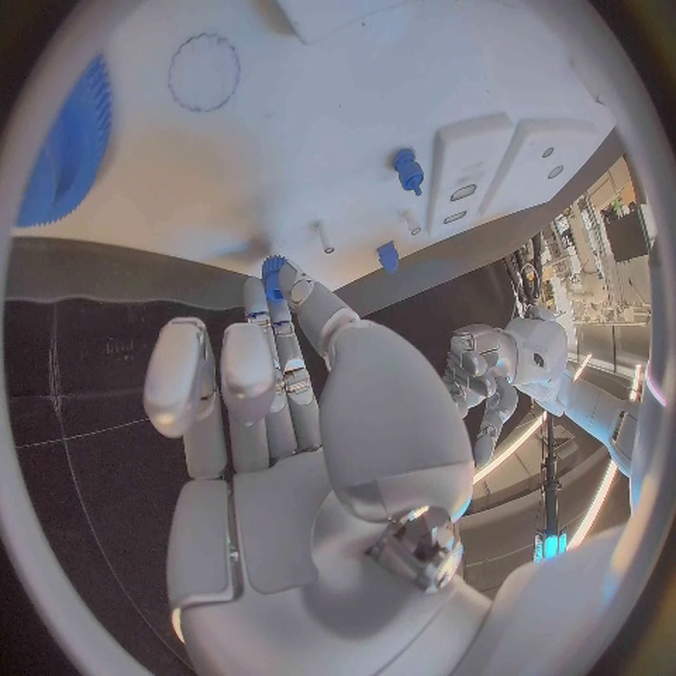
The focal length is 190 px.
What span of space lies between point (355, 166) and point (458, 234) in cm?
20.6

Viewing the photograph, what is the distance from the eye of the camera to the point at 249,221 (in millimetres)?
101

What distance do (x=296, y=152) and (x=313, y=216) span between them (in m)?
0.05

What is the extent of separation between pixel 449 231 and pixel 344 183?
0.17 m

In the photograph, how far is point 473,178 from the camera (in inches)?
3.90

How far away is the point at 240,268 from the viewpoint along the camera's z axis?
5.59 inches

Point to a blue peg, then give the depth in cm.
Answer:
(409, 171), 8.5 cm

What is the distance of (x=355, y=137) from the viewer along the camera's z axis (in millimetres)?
70

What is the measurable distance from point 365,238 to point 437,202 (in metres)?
0.07

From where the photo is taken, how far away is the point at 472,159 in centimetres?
8.2

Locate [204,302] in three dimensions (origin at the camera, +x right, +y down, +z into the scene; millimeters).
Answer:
(-133, -30, 172)

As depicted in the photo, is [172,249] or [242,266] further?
[242,266]

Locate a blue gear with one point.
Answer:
(71,138)

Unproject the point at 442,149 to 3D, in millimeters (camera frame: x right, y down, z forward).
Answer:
(64, -86, 77)

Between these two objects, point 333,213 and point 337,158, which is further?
point 333,213

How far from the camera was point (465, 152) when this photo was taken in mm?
77

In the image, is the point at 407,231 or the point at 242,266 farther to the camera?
the point at 407,231

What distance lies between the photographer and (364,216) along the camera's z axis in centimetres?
13.6

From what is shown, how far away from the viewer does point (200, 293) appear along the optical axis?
0.15 m
